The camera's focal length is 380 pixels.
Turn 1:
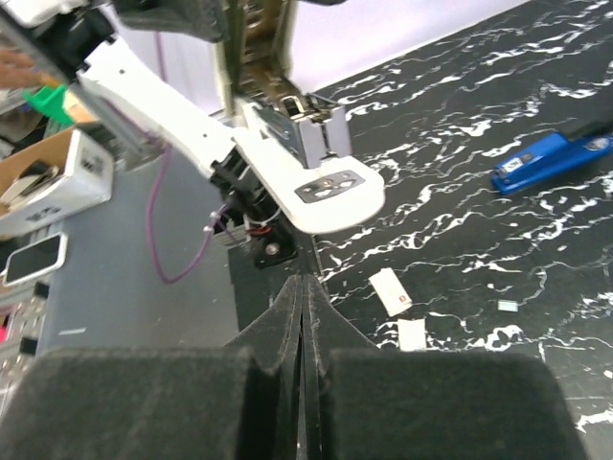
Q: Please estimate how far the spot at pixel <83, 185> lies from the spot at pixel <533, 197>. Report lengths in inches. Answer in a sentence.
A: Measured in 3D, the distance from the spot at pixel <83, 185> to the spot at pixel <533, 197> is 30.2 in.
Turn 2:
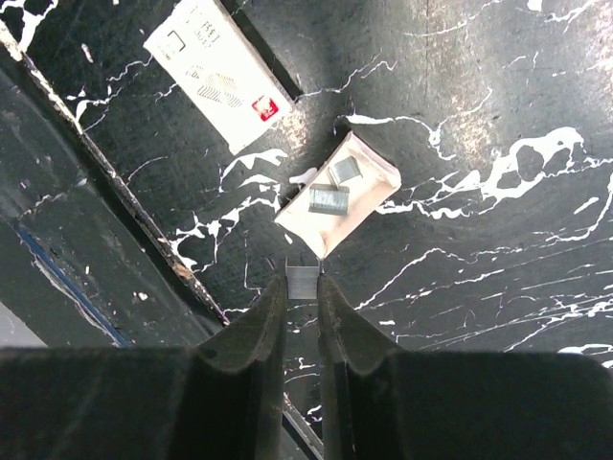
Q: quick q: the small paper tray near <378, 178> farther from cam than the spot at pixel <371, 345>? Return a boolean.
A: true
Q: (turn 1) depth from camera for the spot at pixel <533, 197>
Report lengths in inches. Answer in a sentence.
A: Relative to the camera, the spot at pixel <533, 197> sits at a depth of 19.2 in.
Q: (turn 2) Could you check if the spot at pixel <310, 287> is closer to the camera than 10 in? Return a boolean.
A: true
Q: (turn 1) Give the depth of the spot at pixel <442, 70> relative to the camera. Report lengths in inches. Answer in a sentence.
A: The estimated depth of the spot at pixel <442, 70> from the camera is 25.7 in.
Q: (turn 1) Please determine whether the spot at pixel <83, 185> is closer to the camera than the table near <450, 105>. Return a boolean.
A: false
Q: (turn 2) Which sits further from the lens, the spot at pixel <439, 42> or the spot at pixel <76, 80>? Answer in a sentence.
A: Between the spot at pixel <76, 80> and the spot at pixel <439, 42>, the object deeper in the scene is the spot at pixel <76, 80>.
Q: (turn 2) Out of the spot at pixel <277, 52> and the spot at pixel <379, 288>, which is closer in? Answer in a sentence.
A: Looking at the spot at pixel <277, 52> and the spot at pixel <379, 288>, what sits nearer the lens is the spot at pixel <277, 52>.
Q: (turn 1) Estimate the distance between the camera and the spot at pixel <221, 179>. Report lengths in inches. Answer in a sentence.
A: Looking through the camera, the spot at pixel <221, 179> is about 19.6 in away.
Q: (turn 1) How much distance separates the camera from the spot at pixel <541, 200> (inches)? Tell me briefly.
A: The spot at pixel <541, 200> sits 19.0 in from the camera.
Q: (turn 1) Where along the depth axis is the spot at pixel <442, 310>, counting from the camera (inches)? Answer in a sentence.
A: From the lens, the spot at pixel <442, 310> is about 17.9 in away.
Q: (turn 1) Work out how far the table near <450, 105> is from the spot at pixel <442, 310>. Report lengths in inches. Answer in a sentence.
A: As the crow flies, the table near <450, 105> to the spot at pixel <442, 310> is 13.5 in.
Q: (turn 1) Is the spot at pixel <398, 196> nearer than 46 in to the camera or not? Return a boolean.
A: true
